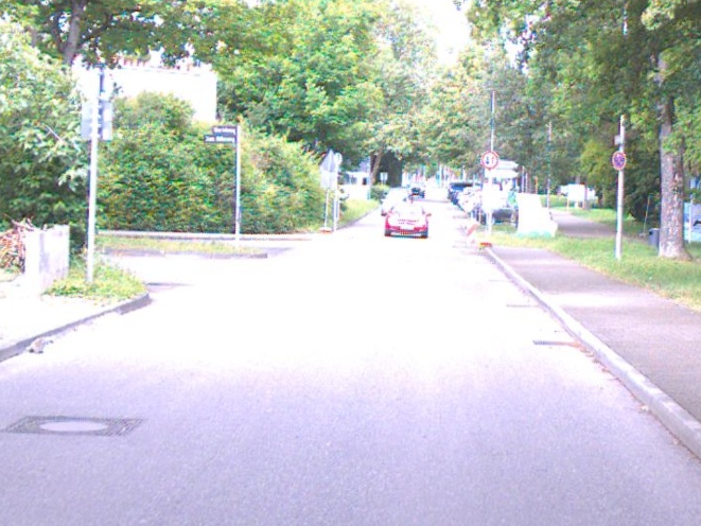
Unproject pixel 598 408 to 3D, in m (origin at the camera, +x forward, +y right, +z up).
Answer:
(12.97, 1.89, -1.06)

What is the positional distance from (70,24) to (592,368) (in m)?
30.7

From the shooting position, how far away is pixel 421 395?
13691mm

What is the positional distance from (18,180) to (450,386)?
14075 millimetres

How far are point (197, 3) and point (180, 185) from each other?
51.1 feet

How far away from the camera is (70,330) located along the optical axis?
726 inches

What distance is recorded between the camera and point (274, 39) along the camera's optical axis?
4373 centimetres

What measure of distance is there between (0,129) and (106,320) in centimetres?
590

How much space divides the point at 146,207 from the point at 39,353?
36.7m

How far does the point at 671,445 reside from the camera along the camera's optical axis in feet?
36.1

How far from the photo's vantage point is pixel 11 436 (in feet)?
36.3

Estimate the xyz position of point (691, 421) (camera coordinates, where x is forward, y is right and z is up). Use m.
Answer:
(11.31, 2.27, -1.01)

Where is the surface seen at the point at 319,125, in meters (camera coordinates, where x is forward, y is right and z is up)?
(78.25, -1.39, 5.98)

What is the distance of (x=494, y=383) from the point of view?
14.6 meters

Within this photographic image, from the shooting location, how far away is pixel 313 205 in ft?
217

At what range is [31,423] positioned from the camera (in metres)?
11.8

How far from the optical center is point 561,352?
1773cm
